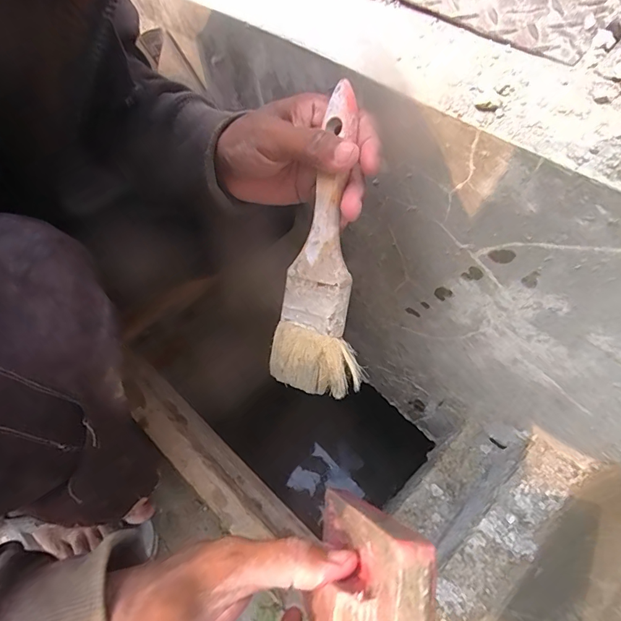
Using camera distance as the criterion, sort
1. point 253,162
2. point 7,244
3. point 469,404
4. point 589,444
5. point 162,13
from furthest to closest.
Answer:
point 469,404
point 162,13
point 589,444
point 253,162
point 7,244

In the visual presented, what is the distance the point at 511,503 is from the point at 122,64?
497 mm

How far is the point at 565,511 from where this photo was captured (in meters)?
0.40

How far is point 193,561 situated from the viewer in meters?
0.20

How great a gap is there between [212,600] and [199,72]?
46.7cm

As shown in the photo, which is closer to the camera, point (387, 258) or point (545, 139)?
point (545, 139)

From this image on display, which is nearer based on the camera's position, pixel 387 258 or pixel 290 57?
pixel 290 57

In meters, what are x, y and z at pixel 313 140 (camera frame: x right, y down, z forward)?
(0.002, -0.102, 0.257)

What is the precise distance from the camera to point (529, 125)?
0.25 m

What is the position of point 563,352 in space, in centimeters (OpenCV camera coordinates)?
(19.5, 3.2, 32.9)

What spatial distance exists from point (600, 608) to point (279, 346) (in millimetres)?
260

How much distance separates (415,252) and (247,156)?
7.10 inches

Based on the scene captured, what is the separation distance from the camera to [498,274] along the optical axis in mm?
326

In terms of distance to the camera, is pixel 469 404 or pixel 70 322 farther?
pixel 469 404

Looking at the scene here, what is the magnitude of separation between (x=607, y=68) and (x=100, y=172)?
1.194 ft

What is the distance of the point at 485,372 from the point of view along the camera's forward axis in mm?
429

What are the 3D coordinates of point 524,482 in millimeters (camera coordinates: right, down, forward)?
(212, 171, 424)

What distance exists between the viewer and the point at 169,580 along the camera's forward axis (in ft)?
0.65

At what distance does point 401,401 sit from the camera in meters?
0.67

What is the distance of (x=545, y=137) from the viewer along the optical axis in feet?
0.80

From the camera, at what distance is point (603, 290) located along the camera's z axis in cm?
26.5

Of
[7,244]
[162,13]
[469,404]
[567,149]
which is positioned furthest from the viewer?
[469,404]

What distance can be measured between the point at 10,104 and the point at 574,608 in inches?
20.08
